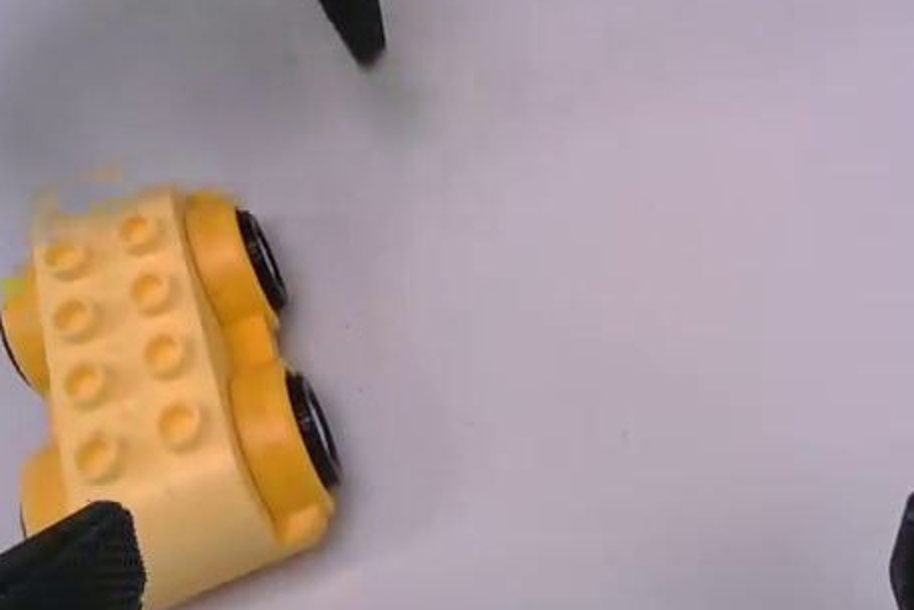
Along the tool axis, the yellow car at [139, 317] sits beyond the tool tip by 0.070 m.
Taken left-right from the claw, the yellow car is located 0.078 m left.
